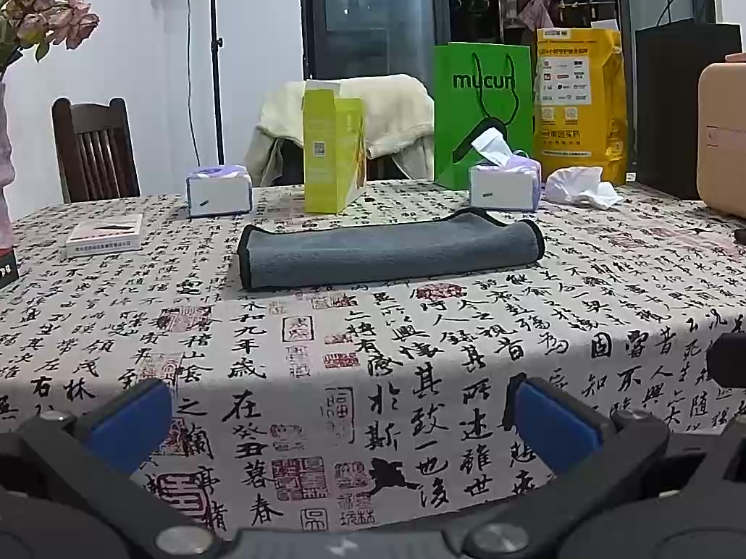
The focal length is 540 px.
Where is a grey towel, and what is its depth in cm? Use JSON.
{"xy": [388, 250], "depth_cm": 50.2}
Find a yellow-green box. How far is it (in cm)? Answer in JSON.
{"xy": [334, 153], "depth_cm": 78.5}
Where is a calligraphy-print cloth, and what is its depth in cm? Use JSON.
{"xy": [274, 338], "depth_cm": 38.6}
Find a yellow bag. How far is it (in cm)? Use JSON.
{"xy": [579, 103], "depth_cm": 94.9}
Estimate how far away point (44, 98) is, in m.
1.053
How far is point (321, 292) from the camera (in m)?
0.479
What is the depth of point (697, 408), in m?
0.376
